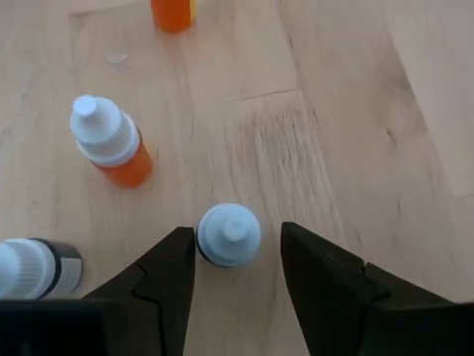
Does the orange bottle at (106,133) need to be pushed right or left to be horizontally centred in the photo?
right
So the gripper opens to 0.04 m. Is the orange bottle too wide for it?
No
